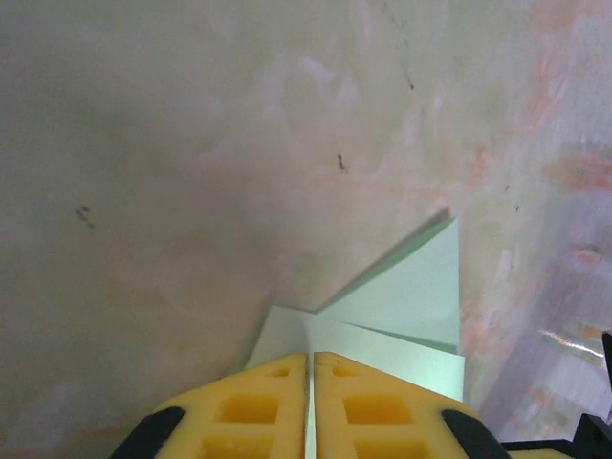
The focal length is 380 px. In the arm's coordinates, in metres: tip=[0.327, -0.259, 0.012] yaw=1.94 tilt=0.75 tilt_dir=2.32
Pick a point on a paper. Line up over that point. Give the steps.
Paper: pixel (404, 296)
Where the gripper would land: (310, 346)
Gap right in the picture: about 0.038 m
Gap up in the picture: about 0.004 m
Picture right, in the arm's axes = (cos(yaw), sin(yaw)) = (cos(1.94), sin(1.94)) = (-0.361, 0.933)
Picture up, in the arm's axes = (-sin(yaw), cos(yaw)) = (-0.933, -0.361)
Move = gap right * picture right + gap up * picture up = 0.038 * (-0.361, 0.933) + 0.004 * (-0.933, -0.361) = (-0.017, 0.034) m
New position = tip + move = (0.327, -0.259) + (-0.017, 0.034) = (0.310, -0.225) m
Length of the move = sqrt((-0.017)^2 + 0.034^2) = 0.038 m
Lined up before the move (within 0.02 m)? 0.038 >= 0.02, so no
